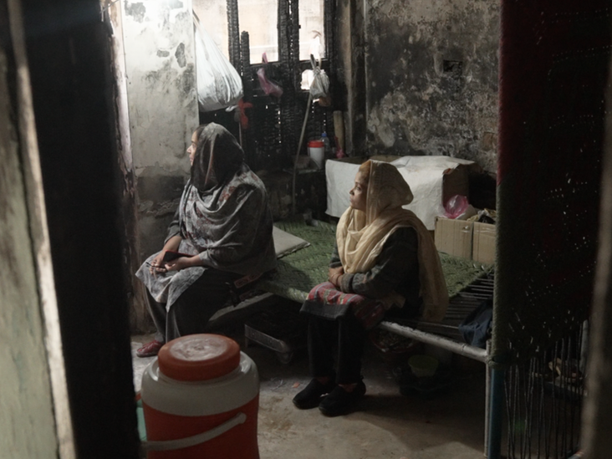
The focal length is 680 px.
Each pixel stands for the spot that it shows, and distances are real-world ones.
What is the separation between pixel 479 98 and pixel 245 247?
2015 mm

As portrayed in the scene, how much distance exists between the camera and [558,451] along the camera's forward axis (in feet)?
9.78

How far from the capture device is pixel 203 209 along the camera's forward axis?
393cm

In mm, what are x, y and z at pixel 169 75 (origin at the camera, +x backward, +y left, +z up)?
(-4187, 830, 937)

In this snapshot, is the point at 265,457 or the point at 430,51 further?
the point at 430,51

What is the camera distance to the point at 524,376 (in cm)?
285

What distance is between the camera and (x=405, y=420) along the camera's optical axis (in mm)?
3323

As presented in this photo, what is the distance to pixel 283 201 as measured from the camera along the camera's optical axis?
203 inches

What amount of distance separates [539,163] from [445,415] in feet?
5.46

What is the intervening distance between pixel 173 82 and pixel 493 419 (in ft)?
9.00

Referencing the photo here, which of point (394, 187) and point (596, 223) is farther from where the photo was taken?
point (394, 187)

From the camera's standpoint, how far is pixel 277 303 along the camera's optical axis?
441cm

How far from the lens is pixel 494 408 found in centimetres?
267

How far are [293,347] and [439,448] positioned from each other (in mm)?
1127

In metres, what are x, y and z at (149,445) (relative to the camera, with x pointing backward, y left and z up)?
(-1.45, 0.33, -0.45)

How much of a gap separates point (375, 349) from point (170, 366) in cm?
263

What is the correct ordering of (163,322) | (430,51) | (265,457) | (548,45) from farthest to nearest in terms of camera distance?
(430,51) → (163,322) → (265,457) → (548,45)

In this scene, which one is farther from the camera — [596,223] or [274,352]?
[274,352]

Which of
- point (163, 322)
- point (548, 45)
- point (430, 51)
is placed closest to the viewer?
point (548, 45)

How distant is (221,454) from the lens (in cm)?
155

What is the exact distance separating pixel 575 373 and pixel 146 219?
2643mm

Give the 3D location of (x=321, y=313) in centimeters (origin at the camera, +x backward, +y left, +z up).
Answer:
(-343, -8, -43)

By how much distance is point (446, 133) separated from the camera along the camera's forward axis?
4.89 metres
